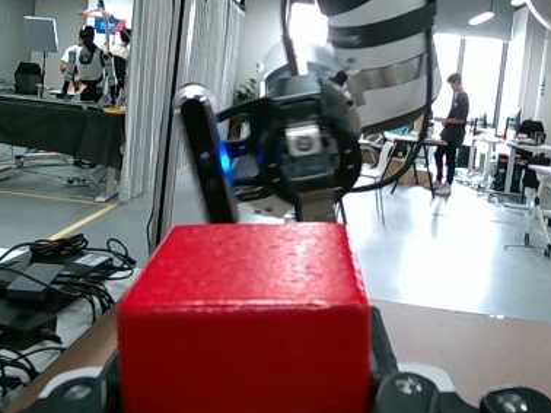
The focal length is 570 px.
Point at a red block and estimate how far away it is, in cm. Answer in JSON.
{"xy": [244, 317], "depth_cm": 11.1}
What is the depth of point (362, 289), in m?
0.119
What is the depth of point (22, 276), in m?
1.161
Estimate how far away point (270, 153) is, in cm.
46.1
